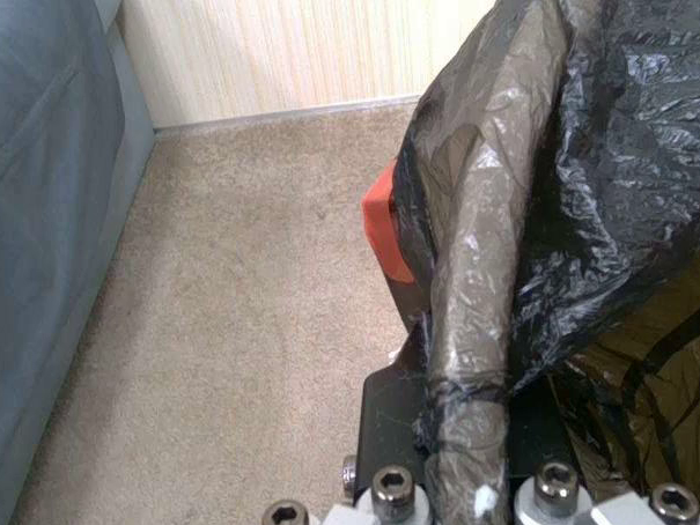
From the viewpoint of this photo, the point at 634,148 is 11.3 cm away.
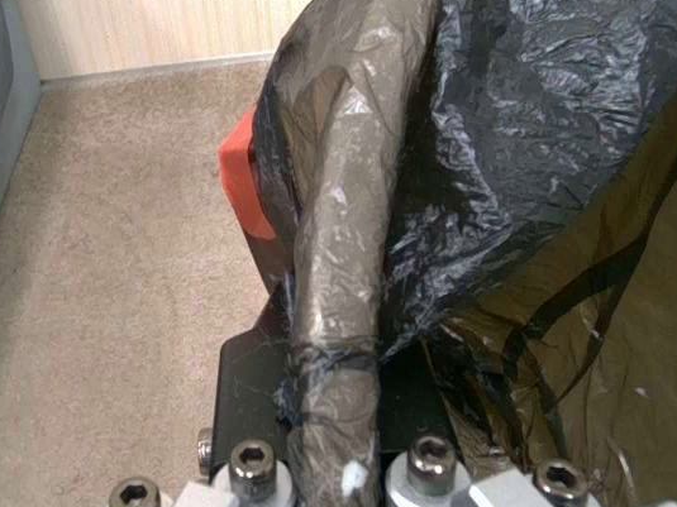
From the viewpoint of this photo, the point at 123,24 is 94.5 cm away.
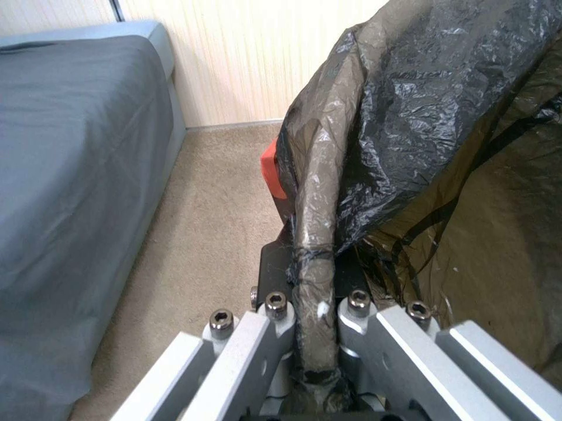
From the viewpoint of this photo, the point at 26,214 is 39.9 cm away.
